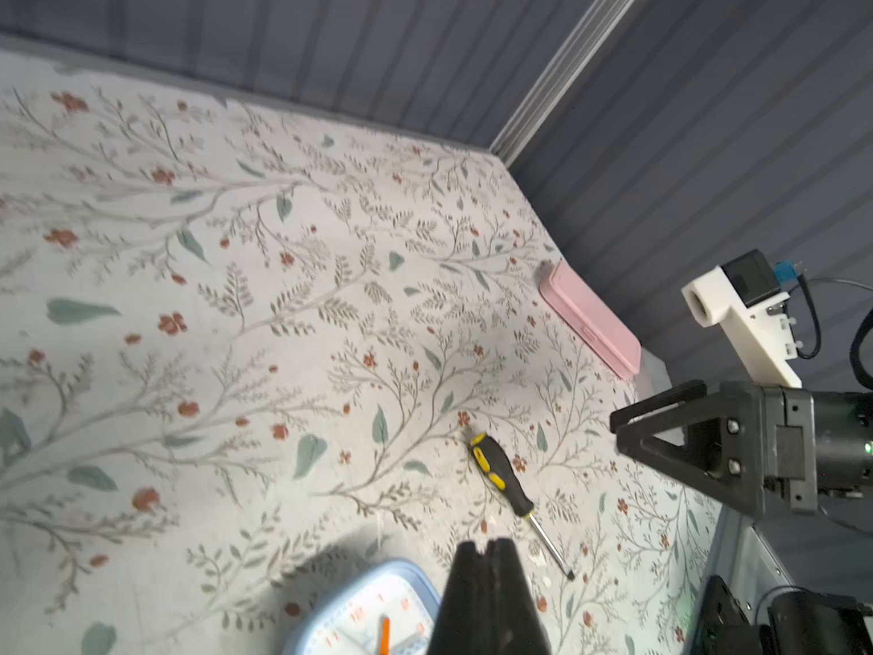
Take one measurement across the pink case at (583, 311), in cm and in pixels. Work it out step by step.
Actual span: about 19.9 cm
Edge pixels: (547, 271), (638, 371)
Span in pixels = sqrt((638 - 547)^2 + (371 - 271)^2) = 135 px
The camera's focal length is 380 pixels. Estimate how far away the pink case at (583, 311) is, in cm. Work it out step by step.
Depth = focal length * actual span / span in pixels = 380 * 19.9 / 135 = 56.0 cm
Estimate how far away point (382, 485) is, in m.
0.294
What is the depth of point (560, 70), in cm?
67.6
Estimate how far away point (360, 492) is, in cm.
28.2
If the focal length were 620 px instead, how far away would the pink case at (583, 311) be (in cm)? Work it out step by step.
Depth = focal length * actual span / span in pixels = 620 * 19.9 / 135 = 91.4 cm
